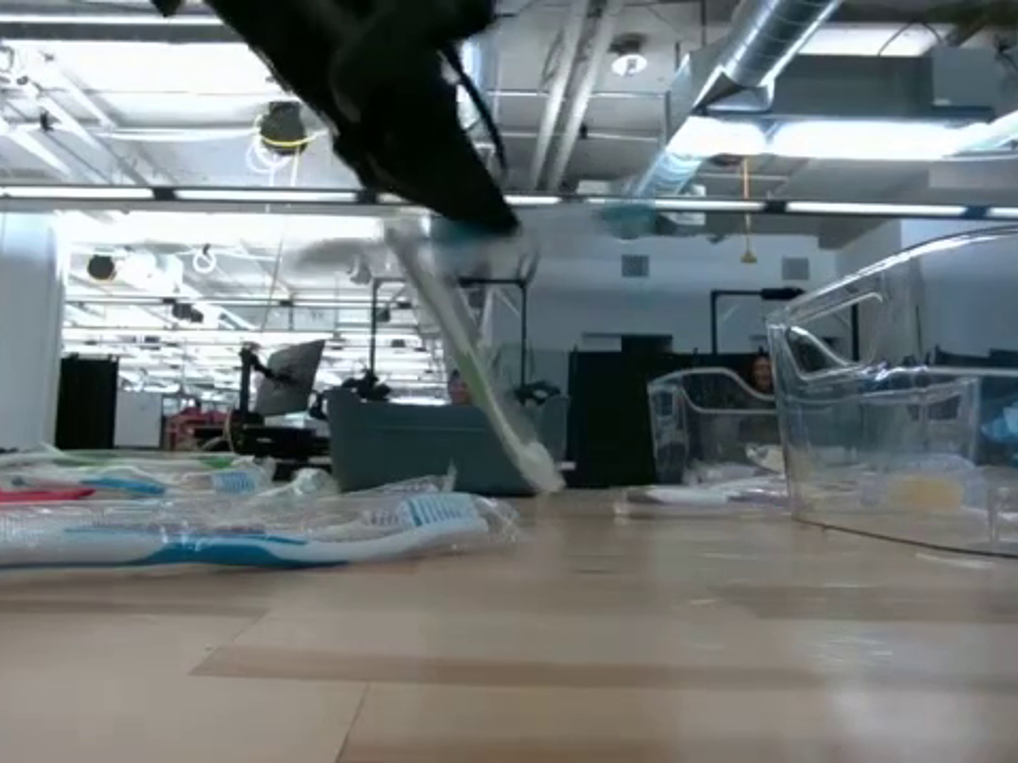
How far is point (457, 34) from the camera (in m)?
0.28
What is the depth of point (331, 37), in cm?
32.1
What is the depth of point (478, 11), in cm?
34.9
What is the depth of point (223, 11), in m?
0.33
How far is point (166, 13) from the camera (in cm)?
35.3
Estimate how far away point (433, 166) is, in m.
0.34
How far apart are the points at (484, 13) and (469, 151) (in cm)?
7.7
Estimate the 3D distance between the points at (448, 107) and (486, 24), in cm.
7.4
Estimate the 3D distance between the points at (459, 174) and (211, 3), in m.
0.14
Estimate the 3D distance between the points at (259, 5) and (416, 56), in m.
0.11
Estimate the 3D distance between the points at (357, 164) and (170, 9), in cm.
12.0
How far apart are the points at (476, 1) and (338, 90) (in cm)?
11.1
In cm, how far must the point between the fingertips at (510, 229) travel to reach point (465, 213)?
2.8
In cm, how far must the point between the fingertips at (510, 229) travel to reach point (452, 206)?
3.5
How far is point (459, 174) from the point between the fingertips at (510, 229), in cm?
4.0
